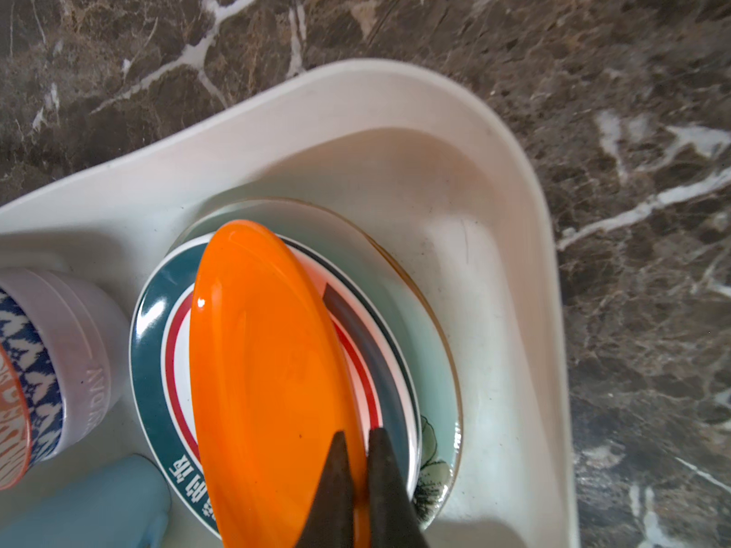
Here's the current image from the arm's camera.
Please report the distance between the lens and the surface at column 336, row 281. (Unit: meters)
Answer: Roughly 0.13 meters.
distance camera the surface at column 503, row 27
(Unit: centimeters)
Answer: Roughly 13 centimeters.
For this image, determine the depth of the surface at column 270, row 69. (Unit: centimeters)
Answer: Roughly 16 centimeters.
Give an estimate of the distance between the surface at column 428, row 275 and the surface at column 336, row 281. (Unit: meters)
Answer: Roughly 0.05 meters.
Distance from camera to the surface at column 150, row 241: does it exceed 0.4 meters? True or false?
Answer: False.
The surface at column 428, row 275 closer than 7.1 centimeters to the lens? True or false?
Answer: False.
